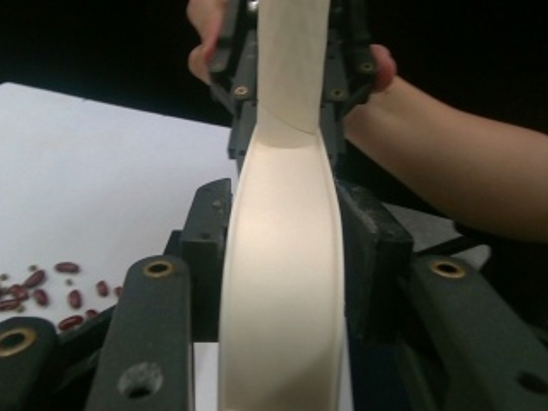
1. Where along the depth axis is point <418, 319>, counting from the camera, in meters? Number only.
0.074
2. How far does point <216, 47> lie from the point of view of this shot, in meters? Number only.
0.187
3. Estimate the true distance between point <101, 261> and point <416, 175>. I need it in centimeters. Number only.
26.9
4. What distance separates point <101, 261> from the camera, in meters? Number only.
0.285
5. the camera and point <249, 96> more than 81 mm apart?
Yes
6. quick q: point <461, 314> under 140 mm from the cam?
Yes
